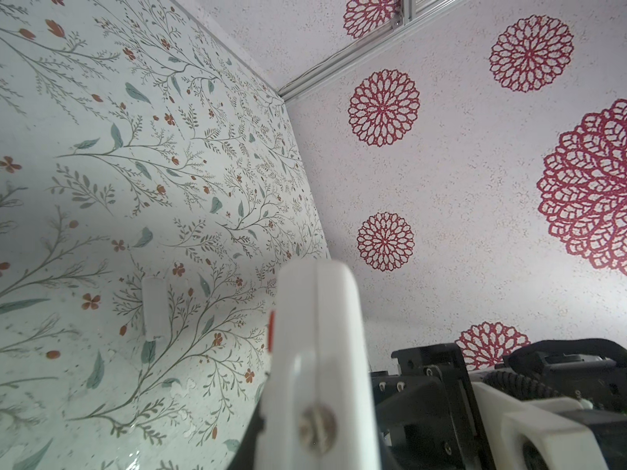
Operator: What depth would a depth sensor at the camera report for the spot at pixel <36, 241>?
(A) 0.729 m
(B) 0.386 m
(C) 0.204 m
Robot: (C)
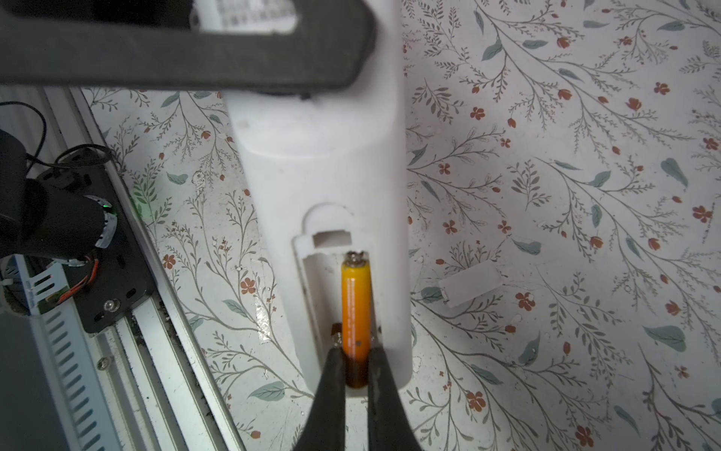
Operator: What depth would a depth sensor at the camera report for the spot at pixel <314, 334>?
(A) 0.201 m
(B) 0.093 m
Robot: (B)
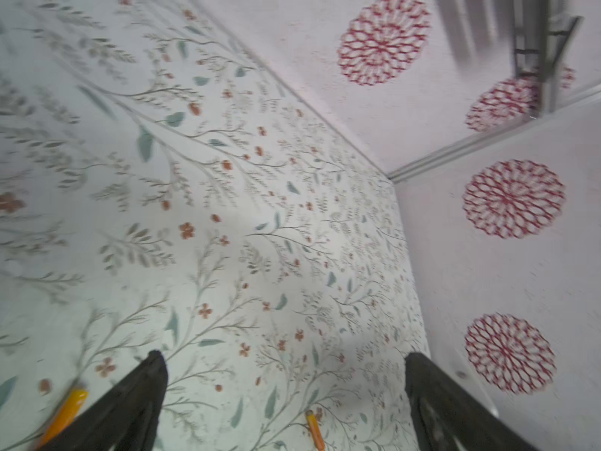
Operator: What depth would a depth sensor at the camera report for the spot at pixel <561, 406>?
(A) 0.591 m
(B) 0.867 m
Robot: (A)
